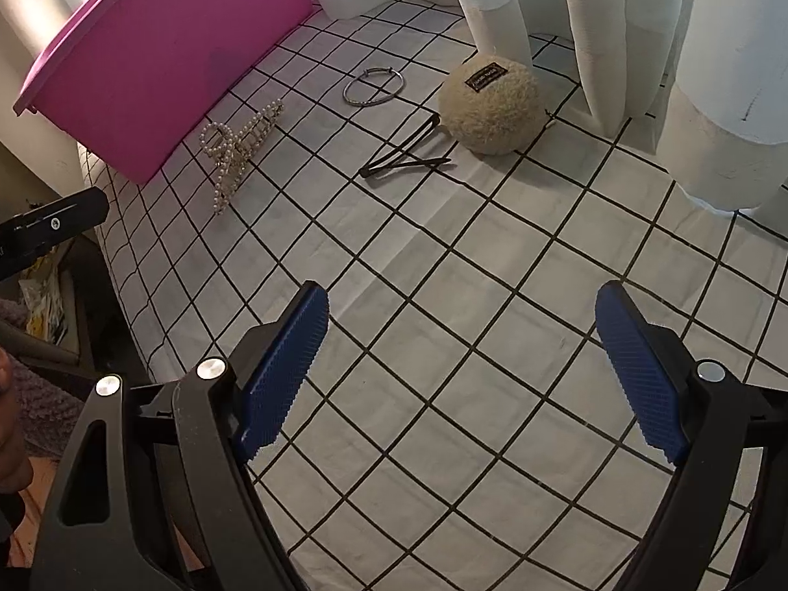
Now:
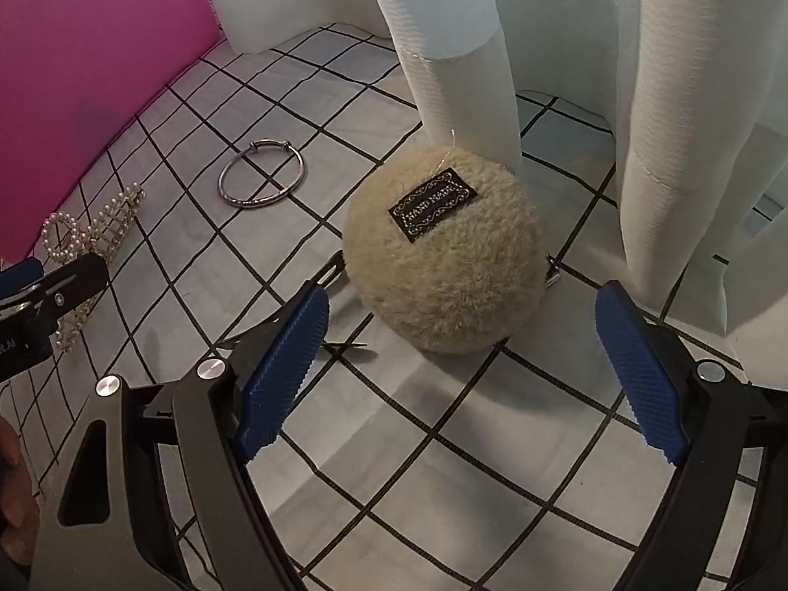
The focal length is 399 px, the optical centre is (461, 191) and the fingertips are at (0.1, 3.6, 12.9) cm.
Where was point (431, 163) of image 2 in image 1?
[484, 61]
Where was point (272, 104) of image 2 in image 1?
[373, 49]
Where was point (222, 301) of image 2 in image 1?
[356, 155]
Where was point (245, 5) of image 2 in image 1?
out of view
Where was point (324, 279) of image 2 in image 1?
[424, 132]
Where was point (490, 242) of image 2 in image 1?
[514, 89]
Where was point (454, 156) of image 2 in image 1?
[495, 58]
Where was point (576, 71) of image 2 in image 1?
[563, 19]
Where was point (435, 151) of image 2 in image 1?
[485, 57]
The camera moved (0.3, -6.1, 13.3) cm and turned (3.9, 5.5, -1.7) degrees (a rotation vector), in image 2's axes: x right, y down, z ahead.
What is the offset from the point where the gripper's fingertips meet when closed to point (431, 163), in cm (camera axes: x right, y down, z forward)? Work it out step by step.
Same point in image 1: (484, 61)
Lens distortion: too large to triangulate
Depth by eye ≈ 13.6 cm
Right of the camera = (x - centre x) * depth / focal length = (431 - 461) * 13.6 / 399 = -1.0 cm
Down from the camera = (y - centre y) * depth / focal length = (163 - 191) * 13.6 / 399 = -1.0 cm
From the fingertips = (right, down, depth) - fingertips = (-1.0, -1.0, 13.6) - (0.1, 3.6, 12.9) = (-1.1, -4.6, 0.7) cm
If I closed now, would that point be between the fingertips? no
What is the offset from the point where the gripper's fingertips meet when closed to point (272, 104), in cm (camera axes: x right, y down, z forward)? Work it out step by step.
Same point in image 1: (373, 49)
Lens distortion: too large to triangulate
Depth by eye ≈ 22.8 cm
Right of the camera ≈ -11.9 cm
Down from the camera ≈ -5.5 cm
From the fingertips = (right, down, depth) - fingertips = (-11.9, -5.5, 22.8) - (0.1, 3.6, 12.9) = (-12.0, -9.1, 9.9) cm
If I closed now, would that point be between the fingertips? no
